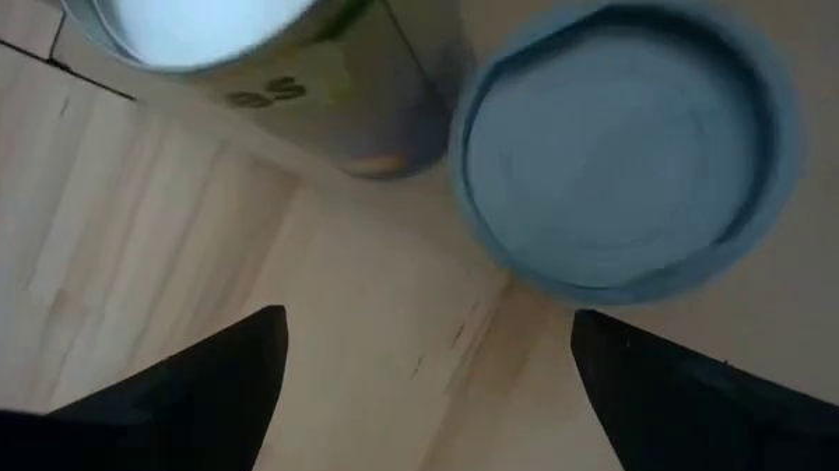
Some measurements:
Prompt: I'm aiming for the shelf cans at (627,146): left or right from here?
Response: Right.

